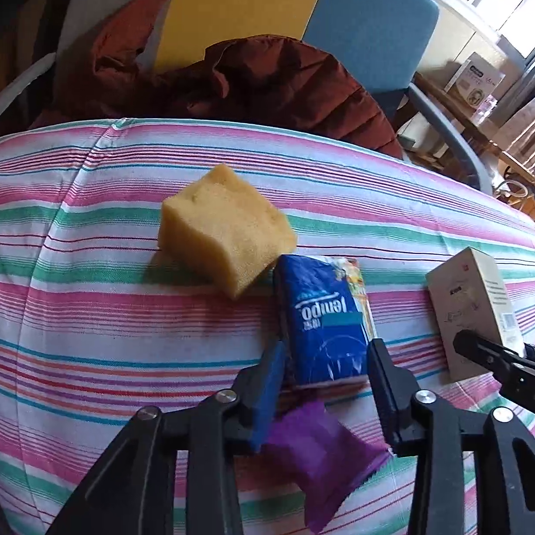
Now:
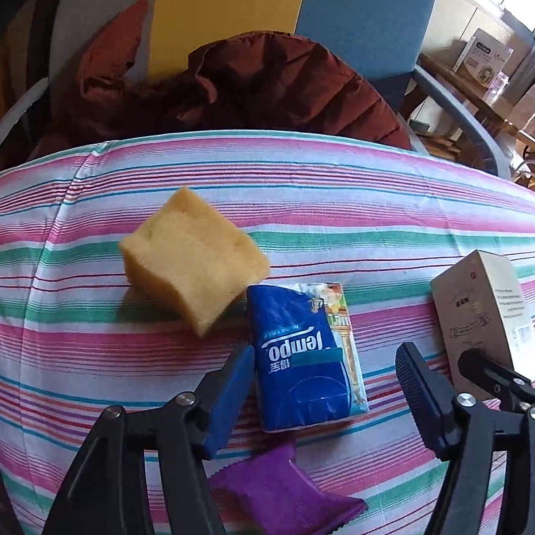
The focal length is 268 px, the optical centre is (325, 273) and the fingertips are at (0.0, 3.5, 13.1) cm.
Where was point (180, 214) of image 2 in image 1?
[220, 186]
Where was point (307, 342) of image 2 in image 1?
[334, 305]
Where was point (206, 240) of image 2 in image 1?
[245, 211]
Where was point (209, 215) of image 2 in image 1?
[247, 190]
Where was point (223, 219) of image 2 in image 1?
[259, 196]
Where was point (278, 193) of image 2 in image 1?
[296, 183]
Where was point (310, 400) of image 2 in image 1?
[338, 356]
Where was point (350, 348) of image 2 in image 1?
[368, 313]
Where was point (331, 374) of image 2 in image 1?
[354, 335]
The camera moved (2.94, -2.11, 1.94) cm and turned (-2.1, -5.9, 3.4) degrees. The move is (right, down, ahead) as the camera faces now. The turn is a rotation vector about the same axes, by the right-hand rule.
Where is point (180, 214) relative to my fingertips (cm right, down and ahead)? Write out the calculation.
Same point in image 1: (220, 186)
Lens distortion: too large to triangulate
Depth by eye: about 12.7 cm
Right of the camera: about -7.8 cm
Down from the camera: about -3.1 cm
From the fingertips = (right, down, depth) - fingertips = (-7.8, -3.1, 12.7) - (0.0, 3.5, 13.1) = (-7.8, -6.6, -0.4) cm
If I closed now, would that point be between the fingertips? no
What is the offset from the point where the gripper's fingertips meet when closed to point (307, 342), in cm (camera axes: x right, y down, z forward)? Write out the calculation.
Same point in image 1: (334, 305)
Lens distortion: small
Without the rotation = (334, 305) rotated by (2.1, 5.9, -3.4) degrees = (363, 294)
Shift in x = 363 - 307 = 56 px
Pixels from centre = 363 - 325 = 38 px
Depth = (focal length * move right - pixels from centre * move ahead) / shift = (268 * 2.94 - 38 * 1.94) / 56 = (787.92 - 73.72) / 56 = 714.2 / 56 = 12.8 cm
Right of the camera = (x - centre x) * depth / focal length = (307 - 325) * 12.8 / 268 = -0.9 cm
Down from the camera = (y - centre y) * depth / focal length = (342 - 273) * 12.8 / 268 = 3.3 cm
From the fingertips = (right, down, depth) - fingertips = (-0.9, 3.3, 12.8) - (0.0, 3.5, 13.1) = (-0.9, -0.2, -0.3) cm
If I closed now, would that point be between the fingertips? yes
